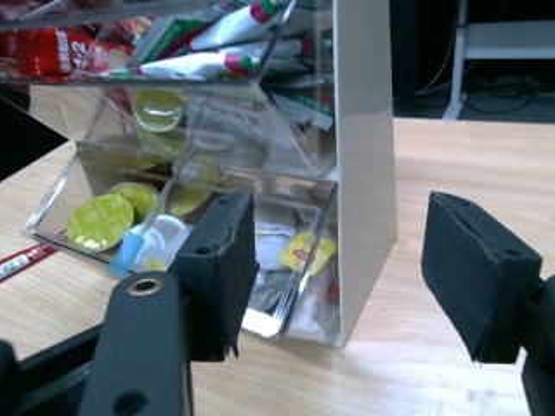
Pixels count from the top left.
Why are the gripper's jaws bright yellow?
The gripper's jaws are black, not bright yellow.
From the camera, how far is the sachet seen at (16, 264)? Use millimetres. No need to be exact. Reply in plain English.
Approximately 433 mm.
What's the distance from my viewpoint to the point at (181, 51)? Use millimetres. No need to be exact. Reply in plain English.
Depth: 215 mm.
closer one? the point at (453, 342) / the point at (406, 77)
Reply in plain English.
The point at (453, 342) is closer to the camera.
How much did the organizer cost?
Can't tell from the photo.
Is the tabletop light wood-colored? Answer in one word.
Yes
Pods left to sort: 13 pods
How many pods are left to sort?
13 pods
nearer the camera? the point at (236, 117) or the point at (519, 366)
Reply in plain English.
The point at (236, 117) is nearer.
